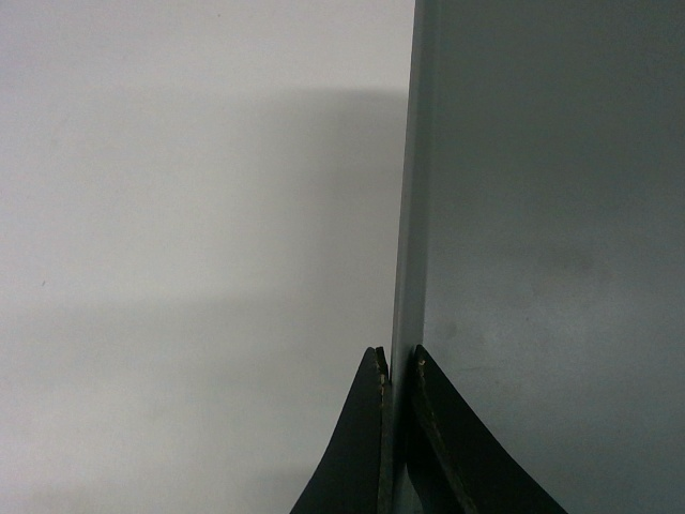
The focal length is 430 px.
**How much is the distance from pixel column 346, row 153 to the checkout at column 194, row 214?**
About 8.2 centimetres.

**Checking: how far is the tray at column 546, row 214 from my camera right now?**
About 11.6 centimetres.

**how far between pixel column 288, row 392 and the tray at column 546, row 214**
About 12.8 centimetres.

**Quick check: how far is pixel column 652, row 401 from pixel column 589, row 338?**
About 2.0 centimetres.

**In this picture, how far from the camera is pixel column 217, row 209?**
About 21.4 centimetres.

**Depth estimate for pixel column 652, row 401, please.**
About 10.6 centimetres.

